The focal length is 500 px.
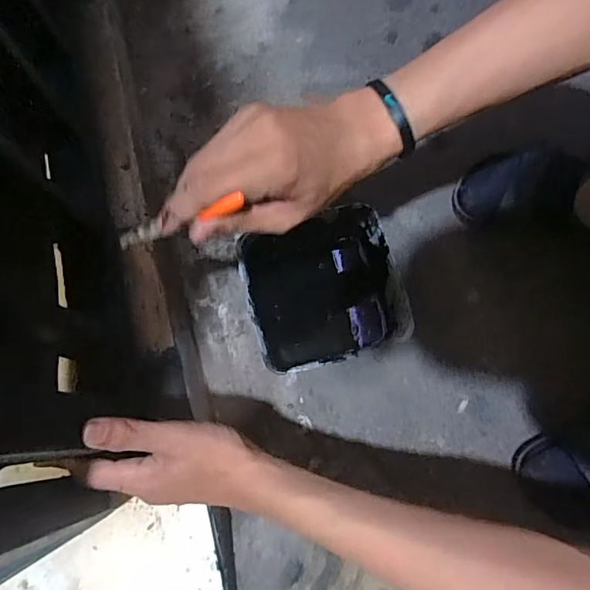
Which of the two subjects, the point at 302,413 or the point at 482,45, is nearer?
the point at 482,45

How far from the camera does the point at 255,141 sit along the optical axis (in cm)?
30.7

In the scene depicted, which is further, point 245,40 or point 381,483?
point 245,40

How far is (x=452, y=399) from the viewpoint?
561 millimetres

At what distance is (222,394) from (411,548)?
0.971ft

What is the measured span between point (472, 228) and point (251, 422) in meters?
0.339

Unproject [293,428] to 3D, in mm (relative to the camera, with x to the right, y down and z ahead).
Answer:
(-1, 148, 556)

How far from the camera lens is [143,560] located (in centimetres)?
44.4

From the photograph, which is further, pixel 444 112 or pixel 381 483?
pixel 381 483

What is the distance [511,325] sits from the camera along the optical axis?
58.2 cm

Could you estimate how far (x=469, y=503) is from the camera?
20.73 inches

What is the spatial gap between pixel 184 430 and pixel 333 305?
0.897 ft

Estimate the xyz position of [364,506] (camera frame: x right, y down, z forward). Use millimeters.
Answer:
(46, 140, 332)

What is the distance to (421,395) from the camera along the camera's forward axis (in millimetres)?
565

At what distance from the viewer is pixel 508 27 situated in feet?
1.098

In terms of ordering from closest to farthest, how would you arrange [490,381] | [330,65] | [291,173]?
[291,173] → [490,381] → [330,65]

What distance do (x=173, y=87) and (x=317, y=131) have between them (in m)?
0.441

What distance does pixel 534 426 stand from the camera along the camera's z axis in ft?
1.778

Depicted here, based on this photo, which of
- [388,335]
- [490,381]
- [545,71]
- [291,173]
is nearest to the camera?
[291,173]

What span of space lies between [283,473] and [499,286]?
0.367 meters

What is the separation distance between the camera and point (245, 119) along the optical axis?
1.034 feet

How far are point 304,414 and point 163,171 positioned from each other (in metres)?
0.350

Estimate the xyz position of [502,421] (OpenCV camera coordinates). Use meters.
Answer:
(0.228, 0.139, 0.549)
